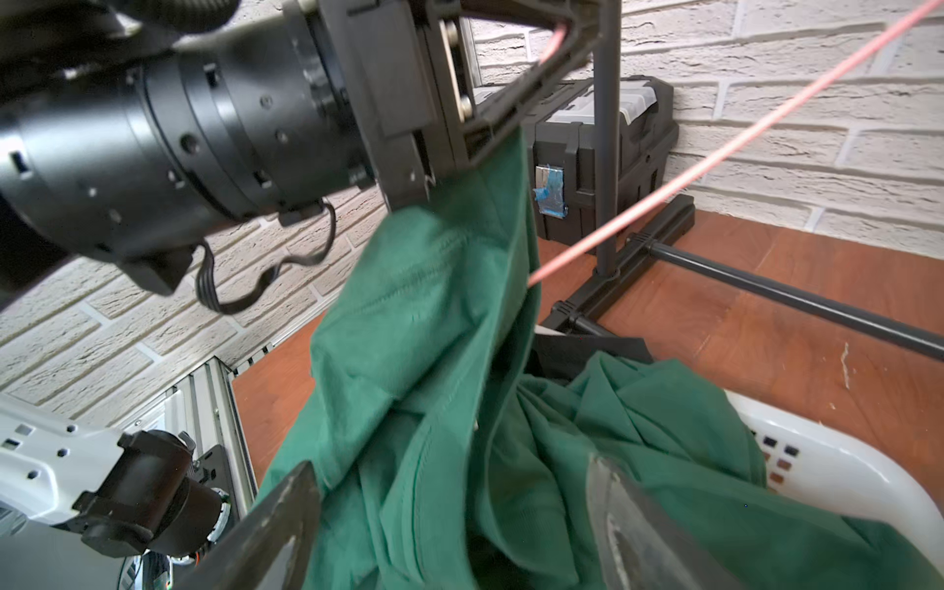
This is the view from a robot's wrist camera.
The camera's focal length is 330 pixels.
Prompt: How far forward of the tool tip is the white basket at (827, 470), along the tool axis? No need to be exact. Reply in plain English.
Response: I'd say 0.07 metres.

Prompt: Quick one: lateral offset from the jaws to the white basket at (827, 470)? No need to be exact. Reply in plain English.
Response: Something like 0.22 metres to the right.

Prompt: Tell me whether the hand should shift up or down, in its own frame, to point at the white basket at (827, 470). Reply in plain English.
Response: The gripper should go down.

